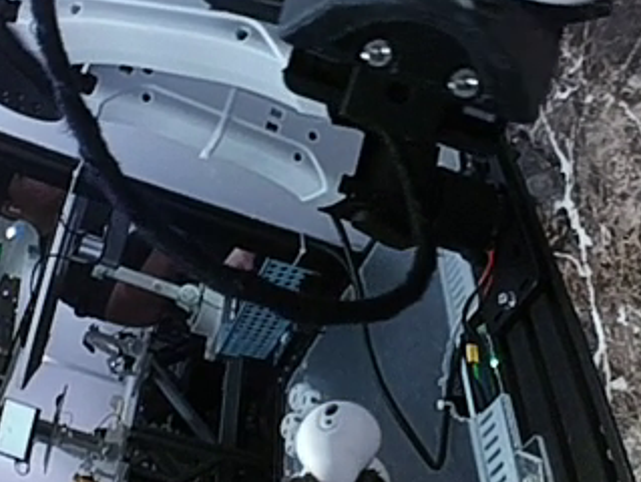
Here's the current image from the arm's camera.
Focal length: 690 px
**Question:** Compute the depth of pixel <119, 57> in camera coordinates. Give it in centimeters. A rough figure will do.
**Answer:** 34 cm

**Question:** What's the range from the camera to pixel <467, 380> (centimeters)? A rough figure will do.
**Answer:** 53 cm

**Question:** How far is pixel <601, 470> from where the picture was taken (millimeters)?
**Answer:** 354 mm

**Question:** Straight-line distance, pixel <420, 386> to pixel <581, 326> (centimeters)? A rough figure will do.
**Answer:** 21 cm

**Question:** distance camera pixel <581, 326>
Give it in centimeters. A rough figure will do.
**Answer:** 42 cm

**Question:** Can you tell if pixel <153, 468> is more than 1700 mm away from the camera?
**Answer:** Yep

